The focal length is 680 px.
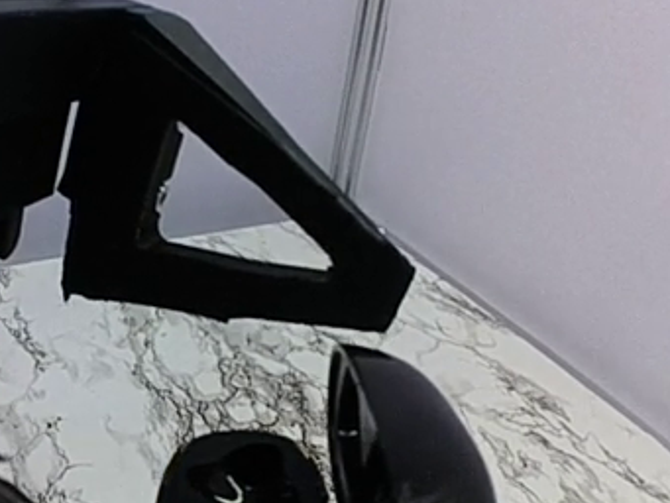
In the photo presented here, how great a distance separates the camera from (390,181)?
3.002 feet

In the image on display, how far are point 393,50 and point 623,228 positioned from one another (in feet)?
1.29

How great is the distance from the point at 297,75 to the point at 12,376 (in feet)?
1.76

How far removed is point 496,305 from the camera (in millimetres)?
795

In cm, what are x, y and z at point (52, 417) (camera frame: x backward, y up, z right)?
(-48.0, -12.9, -21.7)

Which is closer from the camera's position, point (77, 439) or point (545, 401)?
point (77, 439)

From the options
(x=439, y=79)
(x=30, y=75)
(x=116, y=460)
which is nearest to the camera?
(x=30, y=75)

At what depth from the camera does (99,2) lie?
0.411ft

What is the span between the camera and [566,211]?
0.70 metres

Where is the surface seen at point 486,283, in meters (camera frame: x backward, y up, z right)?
(-0.801, -0.038, 0.182)

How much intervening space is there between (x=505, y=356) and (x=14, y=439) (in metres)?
0.47

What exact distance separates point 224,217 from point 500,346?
400mm

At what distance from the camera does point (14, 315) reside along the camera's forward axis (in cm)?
58.5

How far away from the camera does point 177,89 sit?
0.417 feet

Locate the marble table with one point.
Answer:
[116, 376]

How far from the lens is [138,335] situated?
1.958 feet

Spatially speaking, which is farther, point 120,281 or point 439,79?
point 439,79

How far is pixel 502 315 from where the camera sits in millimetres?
757
